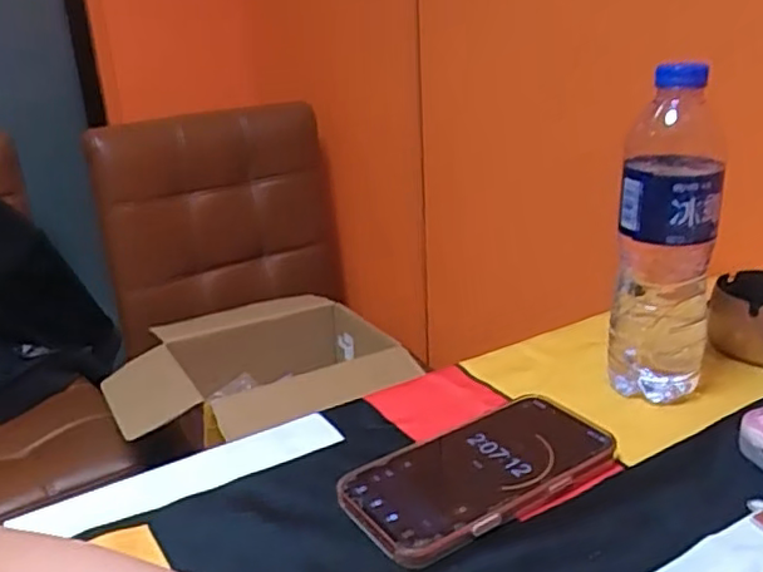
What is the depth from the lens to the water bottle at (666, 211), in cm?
50.0
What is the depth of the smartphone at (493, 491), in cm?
44.8
